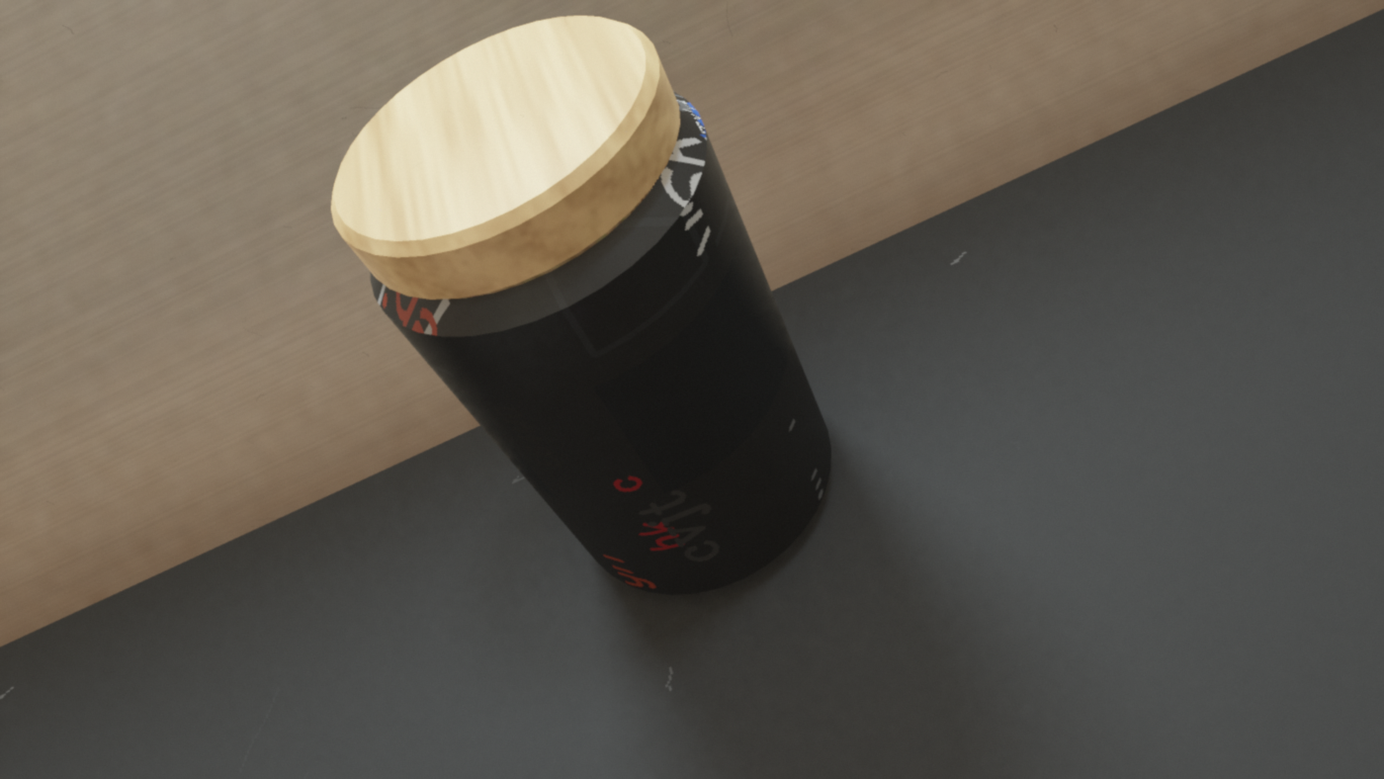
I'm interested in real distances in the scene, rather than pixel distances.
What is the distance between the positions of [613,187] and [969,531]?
13.3 cm

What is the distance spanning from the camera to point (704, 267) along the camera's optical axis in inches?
7.41

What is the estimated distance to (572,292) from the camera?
0.17 meters

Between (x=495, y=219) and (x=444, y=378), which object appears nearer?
(x=495, y=219)

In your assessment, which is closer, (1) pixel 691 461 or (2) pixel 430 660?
(1) pixel 691 461

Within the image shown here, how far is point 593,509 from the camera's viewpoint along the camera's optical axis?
0.733ft

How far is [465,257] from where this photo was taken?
16.6 cm

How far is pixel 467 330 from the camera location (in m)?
0.18

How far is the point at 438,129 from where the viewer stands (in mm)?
190

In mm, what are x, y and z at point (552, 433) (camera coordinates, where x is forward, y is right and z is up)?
(199, -29, -9)

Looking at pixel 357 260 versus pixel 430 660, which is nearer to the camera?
pixel 430 660

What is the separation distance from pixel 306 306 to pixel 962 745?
30.6cm

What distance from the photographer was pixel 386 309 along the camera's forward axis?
191 millimetres

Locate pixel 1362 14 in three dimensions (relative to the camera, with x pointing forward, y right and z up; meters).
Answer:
(0.426, 0.301, 0.168)

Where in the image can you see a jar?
(592,299)

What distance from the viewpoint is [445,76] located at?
0.20 m

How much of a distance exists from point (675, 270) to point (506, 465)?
0.15 m

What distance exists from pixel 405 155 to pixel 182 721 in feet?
0.68
